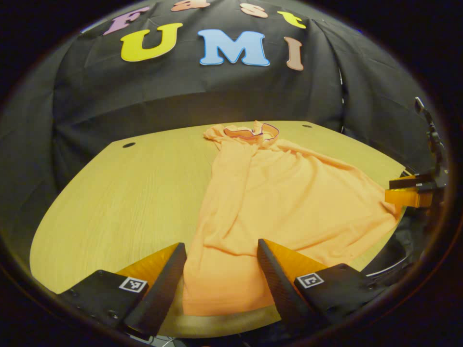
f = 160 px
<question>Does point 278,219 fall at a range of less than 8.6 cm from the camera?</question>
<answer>nope</answer>
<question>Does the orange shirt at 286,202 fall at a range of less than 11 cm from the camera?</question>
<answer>nope</answer>
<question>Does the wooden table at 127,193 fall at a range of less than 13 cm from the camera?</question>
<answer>nope</answer>
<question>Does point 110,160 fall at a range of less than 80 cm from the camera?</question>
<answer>yep</answer>
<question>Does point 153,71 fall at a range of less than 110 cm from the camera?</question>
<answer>yep</answer>
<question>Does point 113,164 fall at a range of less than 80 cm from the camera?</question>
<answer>yep</answer>
